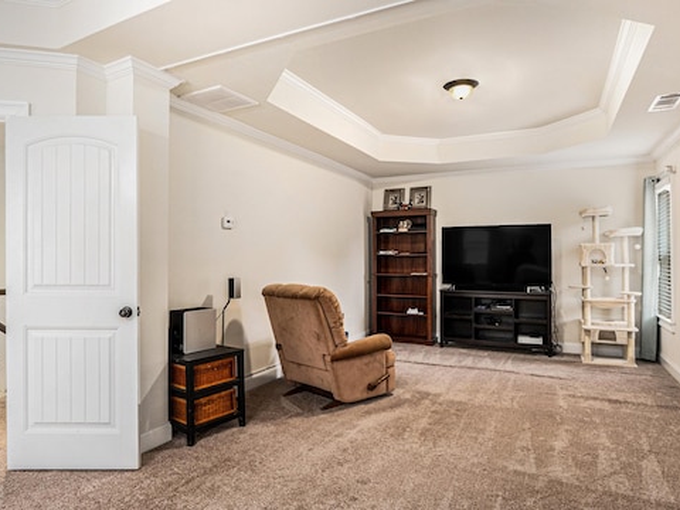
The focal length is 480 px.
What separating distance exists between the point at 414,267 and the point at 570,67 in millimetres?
3550

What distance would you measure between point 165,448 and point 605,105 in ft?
16.1

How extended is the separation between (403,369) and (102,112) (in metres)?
3.84

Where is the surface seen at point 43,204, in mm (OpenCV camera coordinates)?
(-1733, -294, 2723)

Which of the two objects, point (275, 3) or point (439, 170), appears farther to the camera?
point (439, 170)

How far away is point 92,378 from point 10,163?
1.34 m

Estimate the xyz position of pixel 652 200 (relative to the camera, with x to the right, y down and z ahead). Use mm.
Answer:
(3629, -635, 5709)

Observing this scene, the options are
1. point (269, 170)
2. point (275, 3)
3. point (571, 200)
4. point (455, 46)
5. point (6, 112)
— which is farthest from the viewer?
point (571, 200)

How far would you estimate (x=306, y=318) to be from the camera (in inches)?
149

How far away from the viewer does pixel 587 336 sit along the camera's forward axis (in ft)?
18.7

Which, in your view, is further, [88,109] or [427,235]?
[427,235]

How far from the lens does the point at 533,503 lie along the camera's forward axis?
2468 mm

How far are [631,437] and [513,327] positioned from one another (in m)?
3.00

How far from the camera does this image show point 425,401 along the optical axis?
413 centimetres

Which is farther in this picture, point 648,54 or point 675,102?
point 675,102

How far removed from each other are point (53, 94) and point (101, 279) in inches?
47.6

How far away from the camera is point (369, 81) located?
415cm

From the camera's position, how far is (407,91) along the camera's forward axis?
443 centimetres

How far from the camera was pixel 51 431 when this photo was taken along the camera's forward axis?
2.74m

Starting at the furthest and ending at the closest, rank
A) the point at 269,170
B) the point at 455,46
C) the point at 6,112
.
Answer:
1. the point at 269,170
2. the point at 455,46
3. the point at 6,112

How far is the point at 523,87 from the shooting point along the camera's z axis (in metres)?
4.36

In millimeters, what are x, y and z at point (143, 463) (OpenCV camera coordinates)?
(-1184, 1260, 2837)

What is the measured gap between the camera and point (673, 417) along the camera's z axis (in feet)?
12.4
